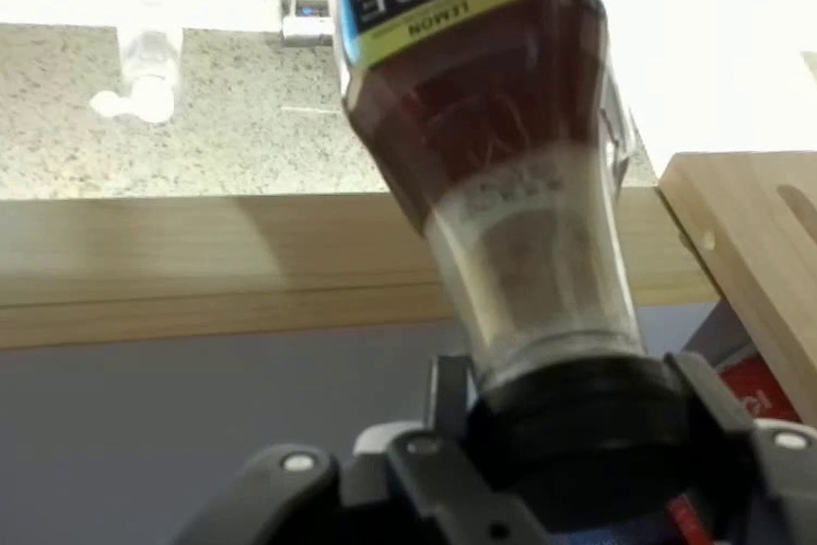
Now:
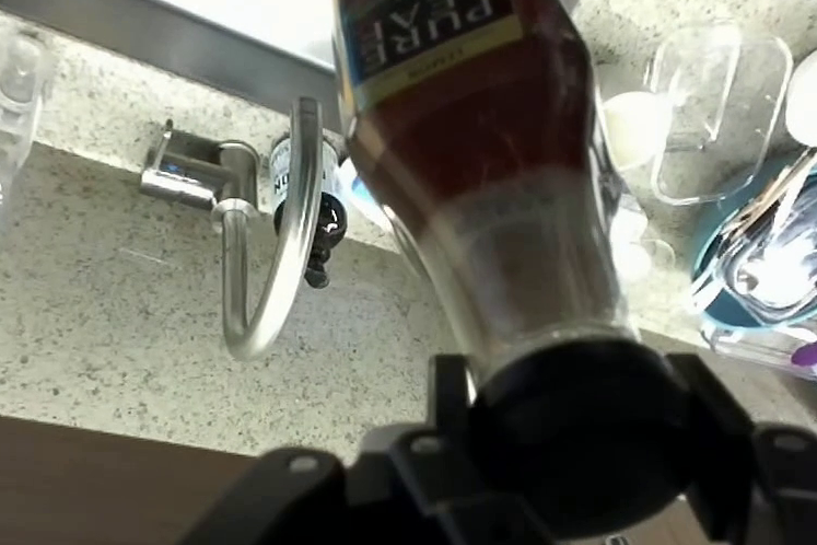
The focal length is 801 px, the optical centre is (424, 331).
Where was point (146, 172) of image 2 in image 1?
[285, 23]
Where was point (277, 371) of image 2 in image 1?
hidden
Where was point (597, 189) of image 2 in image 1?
moved
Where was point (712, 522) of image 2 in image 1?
on the gripper
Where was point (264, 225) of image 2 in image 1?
hidden
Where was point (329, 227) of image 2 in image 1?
hidden
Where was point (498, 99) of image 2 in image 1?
moved
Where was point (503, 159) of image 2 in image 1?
moved
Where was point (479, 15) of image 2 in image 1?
moved
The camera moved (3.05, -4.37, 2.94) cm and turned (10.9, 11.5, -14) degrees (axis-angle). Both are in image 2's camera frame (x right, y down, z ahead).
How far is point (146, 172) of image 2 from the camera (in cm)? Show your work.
Match in image 1: (285, 23)
Lens distortion: small
Without the rotation = (285, 23) rotated by (-10.9, -11.5, 14) degrees = (187, 134)
Parallax in x = 187 − 146 = 41 px
Pixels from centre = 187 − 424 = -237 px
Depth = (focal length × move right − pixels from centre × move ahead) ÷ parallax = (801 × 3.05 − (-237) × 2.94) ÷ 41 = (2443.05 − (-696.78)) ÷ 41 = 3139.83 ÷ 41 = 76.6 cm
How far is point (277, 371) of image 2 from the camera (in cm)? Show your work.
Match in image 1: hidden, so can't triangulate
Estimated depth ≈ 75.6 cm
